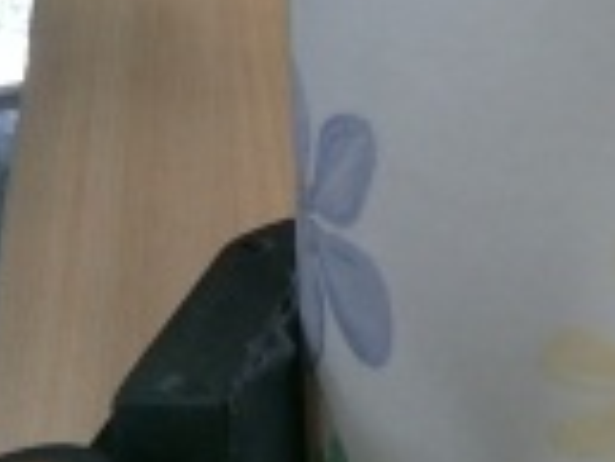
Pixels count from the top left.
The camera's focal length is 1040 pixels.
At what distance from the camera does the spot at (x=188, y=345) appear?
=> 3.0 inches
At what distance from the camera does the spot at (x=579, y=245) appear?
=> 2.1 inches
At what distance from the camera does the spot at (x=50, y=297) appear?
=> 11.3 inches
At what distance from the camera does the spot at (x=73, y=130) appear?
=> 12.9 inches
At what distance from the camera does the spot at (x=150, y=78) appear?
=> 13.4 inches
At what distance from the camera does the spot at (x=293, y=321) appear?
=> 3.0 inches
